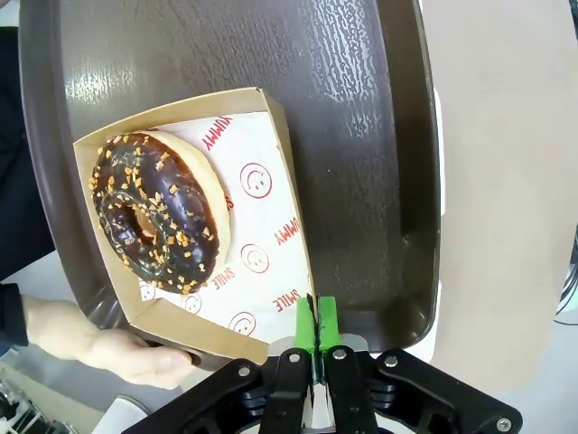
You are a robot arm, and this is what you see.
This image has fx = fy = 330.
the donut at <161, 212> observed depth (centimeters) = 13.9
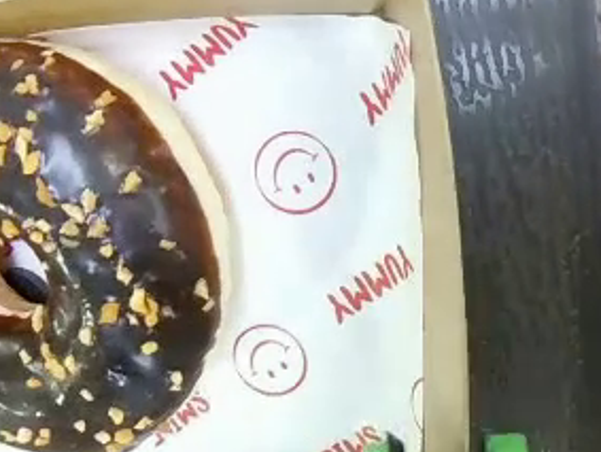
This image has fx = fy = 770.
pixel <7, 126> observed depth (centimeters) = 13.5
